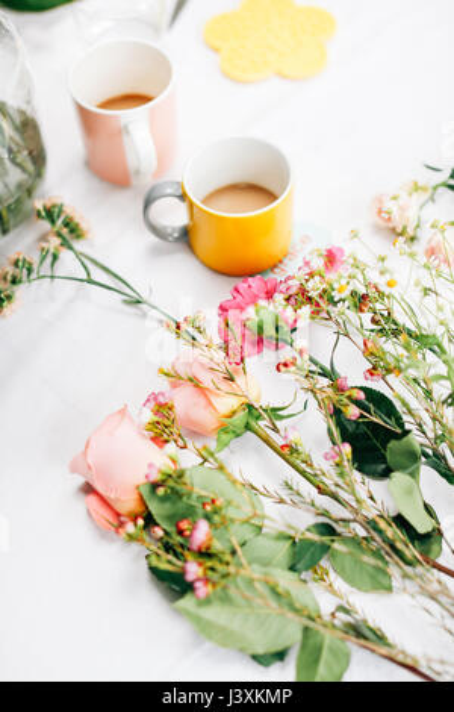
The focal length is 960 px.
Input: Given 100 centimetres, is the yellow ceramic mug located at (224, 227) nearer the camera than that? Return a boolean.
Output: true
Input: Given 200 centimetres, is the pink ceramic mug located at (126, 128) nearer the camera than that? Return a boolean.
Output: true
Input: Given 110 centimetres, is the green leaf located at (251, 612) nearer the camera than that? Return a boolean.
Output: true
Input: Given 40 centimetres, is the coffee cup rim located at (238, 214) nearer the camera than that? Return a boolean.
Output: false
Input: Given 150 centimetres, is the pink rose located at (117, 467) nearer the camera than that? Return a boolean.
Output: true
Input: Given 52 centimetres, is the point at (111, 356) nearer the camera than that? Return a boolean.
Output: false
